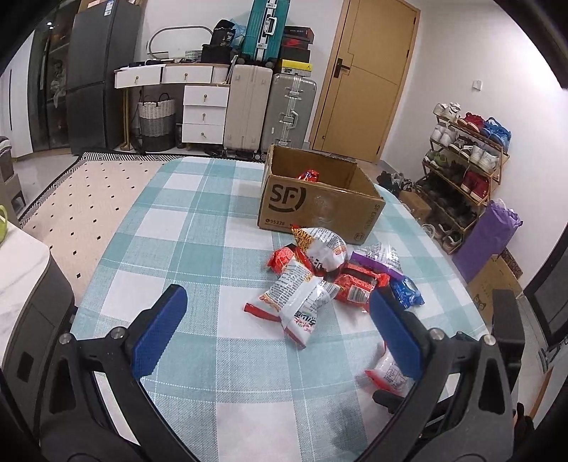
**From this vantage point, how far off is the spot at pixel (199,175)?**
49.5 cm

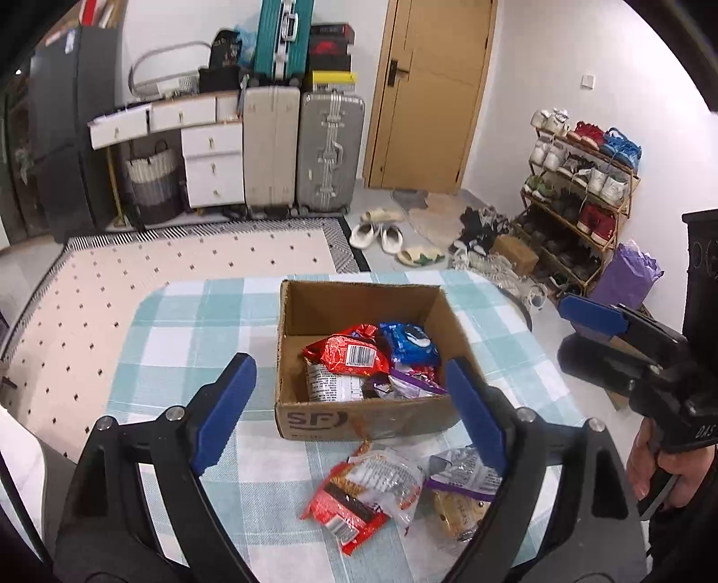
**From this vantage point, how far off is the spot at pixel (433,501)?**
21.8 cm

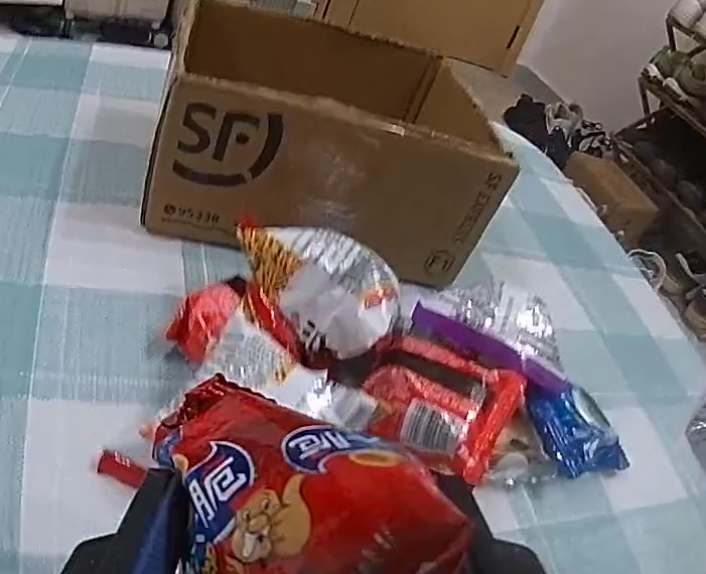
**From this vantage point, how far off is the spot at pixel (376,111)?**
47.6 cm

